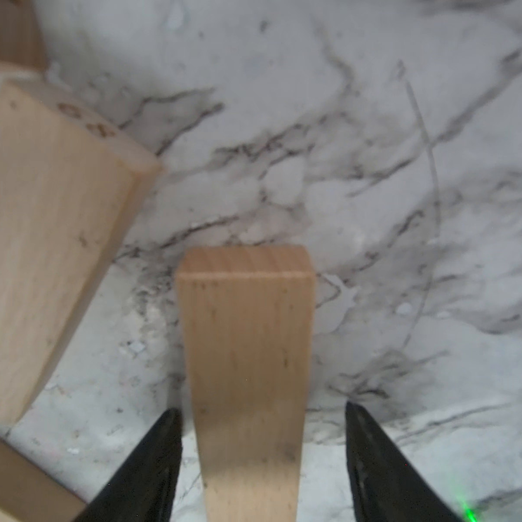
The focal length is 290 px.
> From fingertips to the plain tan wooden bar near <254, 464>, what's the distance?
1.4 cm
